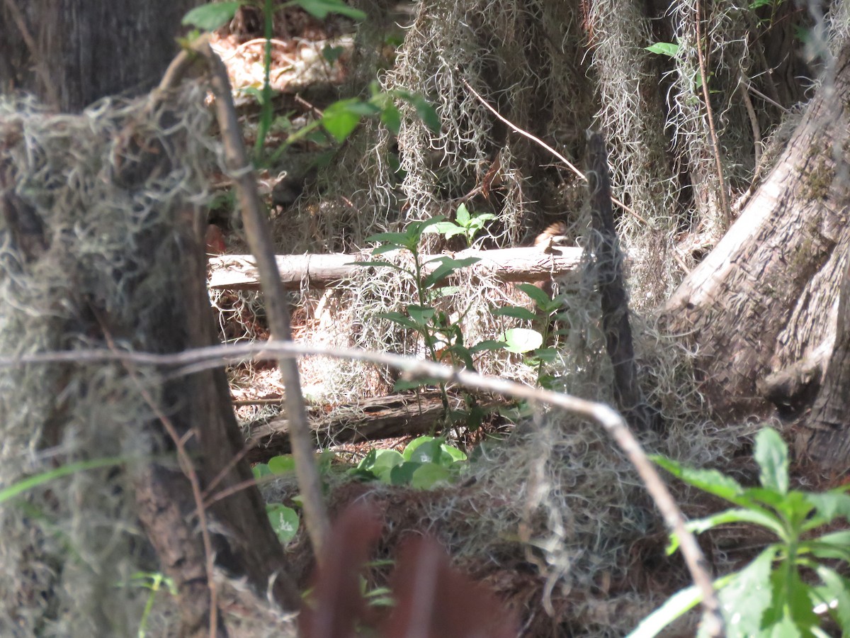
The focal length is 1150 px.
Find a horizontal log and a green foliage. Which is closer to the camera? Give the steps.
Horizontal log: pixel (344, 266), depth: about 381.5 cm
Green foliage: pixel (426, 312), depth: about 297.1 cm
Comparison: 297.1 < 381.5
Answer: green foliage
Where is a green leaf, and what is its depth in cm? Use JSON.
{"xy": [704, 479], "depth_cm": 173.4}
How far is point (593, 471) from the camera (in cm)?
222.3
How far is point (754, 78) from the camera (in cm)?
379.4
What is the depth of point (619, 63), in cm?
381.9
